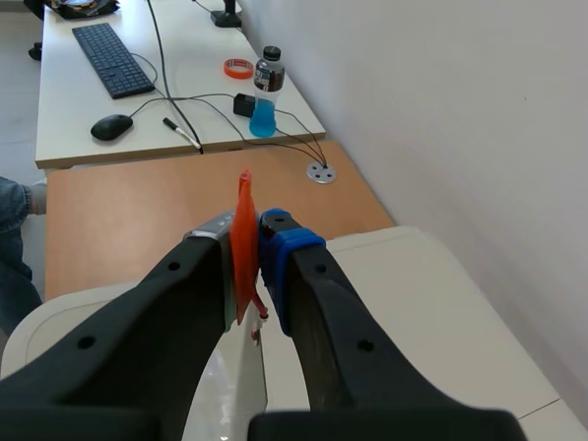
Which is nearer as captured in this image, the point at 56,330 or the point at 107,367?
the point at 107,367

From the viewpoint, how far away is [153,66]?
3.640 feet

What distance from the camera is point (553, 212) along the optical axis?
54.0cm

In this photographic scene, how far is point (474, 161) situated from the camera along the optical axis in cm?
64.7

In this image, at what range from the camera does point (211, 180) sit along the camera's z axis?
86.4 centimetres

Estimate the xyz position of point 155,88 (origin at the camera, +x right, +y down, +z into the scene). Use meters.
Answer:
(-0.378, -0.361, 1.040)

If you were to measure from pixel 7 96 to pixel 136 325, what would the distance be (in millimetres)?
2433

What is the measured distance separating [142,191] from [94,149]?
0.168 metres

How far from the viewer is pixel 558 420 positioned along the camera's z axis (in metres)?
0.414

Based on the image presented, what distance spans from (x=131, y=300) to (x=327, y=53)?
1.025 meters

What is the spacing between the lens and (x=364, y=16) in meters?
0.828

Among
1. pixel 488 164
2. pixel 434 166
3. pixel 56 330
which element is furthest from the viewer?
pixel 434 166

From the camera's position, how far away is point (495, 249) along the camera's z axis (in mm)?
642

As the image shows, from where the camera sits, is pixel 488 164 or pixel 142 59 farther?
pixel 142 59

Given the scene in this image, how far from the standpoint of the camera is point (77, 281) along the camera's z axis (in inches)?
26.21

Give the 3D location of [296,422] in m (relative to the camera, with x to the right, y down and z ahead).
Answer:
(0.000, 0.022, 0.042)

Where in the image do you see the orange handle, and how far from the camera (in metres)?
(243, 247), 0.114 metres

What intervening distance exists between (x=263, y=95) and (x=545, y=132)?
1.988 ft
